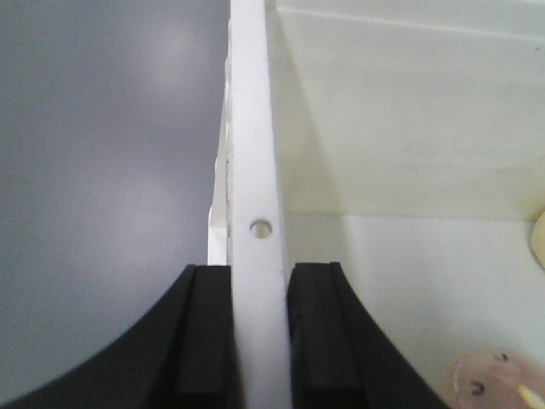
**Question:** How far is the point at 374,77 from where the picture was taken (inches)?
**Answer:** Approximately 10 inches.

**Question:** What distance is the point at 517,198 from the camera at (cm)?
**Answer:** Estimated at 38 centimeters.

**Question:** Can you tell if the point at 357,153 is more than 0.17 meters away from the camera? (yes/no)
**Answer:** yes

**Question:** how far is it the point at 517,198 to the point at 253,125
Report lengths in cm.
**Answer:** Close to 34 centimeters.

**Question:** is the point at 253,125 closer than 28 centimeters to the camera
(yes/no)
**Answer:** yes

